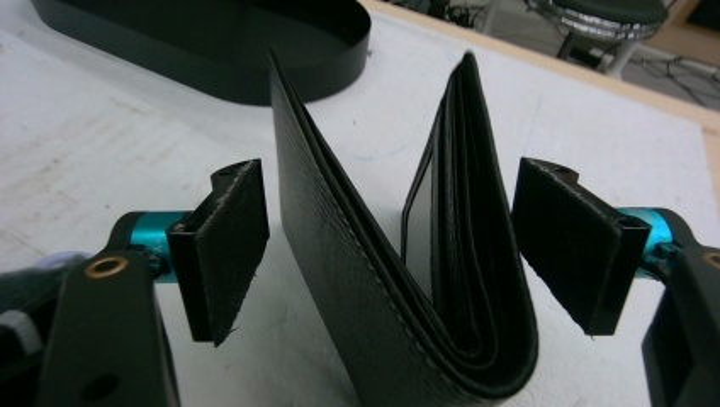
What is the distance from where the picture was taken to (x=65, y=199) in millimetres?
184

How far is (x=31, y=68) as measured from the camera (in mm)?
252

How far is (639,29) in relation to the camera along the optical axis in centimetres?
79.8

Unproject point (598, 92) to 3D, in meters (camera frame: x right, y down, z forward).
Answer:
(0.204, -0.095, 0.312)

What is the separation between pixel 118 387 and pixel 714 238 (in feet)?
0.949

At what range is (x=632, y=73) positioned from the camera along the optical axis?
5.443ft

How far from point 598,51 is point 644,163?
182.8cm

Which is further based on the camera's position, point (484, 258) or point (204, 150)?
point (204, 150)

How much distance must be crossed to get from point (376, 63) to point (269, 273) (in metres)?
0.207

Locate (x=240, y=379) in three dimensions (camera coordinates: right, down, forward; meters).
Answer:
(-0.045, 0.067, 0.140)

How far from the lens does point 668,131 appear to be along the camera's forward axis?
28.4 cm

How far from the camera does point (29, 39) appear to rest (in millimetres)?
276

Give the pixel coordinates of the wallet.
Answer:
(331, 255)

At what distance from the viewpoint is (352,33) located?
312 millimetres

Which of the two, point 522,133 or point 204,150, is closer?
point 204,150

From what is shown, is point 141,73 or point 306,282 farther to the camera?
point 141,73

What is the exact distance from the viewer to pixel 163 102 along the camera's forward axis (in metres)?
0.243

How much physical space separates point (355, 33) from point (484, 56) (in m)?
0.119
